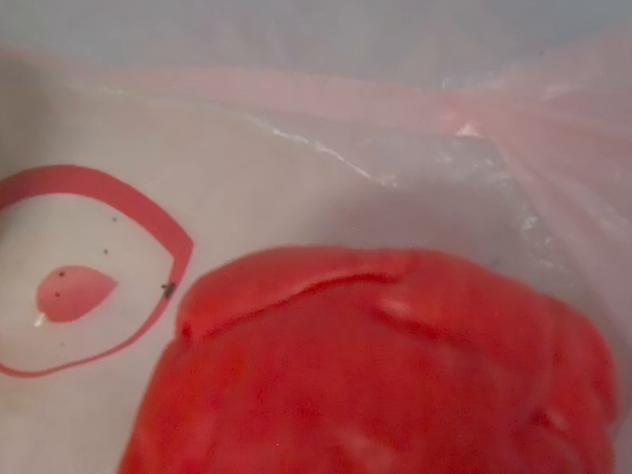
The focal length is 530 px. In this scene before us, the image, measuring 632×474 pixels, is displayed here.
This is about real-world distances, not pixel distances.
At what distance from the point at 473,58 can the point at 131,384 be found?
0.113 metres

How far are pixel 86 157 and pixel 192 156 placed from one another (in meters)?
0.024

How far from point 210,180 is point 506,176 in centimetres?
7.2

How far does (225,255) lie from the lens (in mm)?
122

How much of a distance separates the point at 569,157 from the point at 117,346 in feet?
0.376

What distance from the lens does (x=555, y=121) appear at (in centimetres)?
13.6

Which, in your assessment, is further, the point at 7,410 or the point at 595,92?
the point at 595,92

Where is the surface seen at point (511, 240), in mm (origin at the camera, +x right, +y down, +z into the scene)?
(47, 1, 124)

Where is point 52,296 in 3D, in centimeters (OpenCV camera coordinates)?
(-5.6, 1.3, 11.9)

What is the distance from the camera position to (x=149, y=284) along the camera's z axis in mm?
120

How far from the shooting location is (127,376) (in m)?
0.113

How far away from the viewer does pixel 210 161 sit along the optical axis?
13.1cm

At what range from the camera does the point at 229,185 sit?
12.9cm

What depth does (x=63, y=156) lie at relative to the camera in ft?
0.432

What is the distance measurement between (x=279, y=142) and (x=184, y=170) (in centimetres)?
2.3

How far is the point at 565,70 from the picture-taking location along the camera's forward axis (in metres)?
0.142

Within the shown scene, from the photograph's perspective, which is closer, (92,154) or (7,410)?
(7,410)

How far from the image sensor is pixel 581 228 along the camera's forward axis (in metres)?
0.125

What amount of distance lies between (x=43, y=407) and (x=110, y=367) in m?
0.014

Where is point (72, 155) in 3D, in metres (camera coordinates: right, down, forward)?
(-0.056, -0.017, 0.132)
